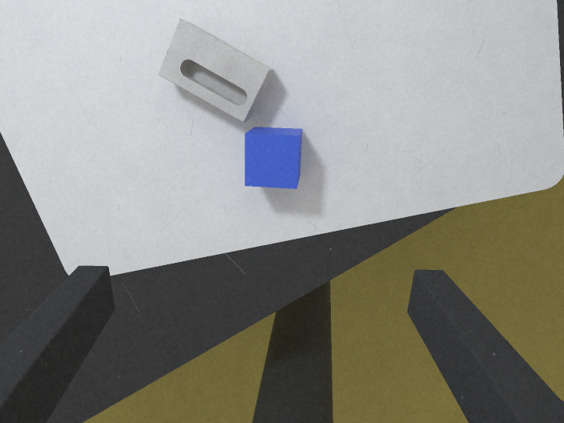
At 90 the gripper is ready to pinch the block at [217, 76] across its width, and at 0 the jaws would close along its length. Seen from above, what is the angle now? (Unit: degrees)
~27 deg
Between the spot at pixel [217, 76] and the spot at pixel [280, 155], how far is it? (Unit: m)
~0.07m
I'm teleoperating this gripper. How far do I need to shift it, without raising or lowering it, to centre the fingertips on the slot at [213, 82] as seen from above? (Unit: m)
~0.08m
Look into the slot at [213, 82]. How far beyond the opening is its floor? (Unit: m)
~0.01m
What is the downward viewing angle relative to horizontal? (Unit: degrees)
~70 deg
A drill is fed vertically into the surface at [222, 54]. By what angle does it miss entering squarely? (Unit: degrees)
~0 deg
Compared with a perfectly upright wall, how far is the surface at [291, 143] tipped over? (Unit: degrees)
~90 deg
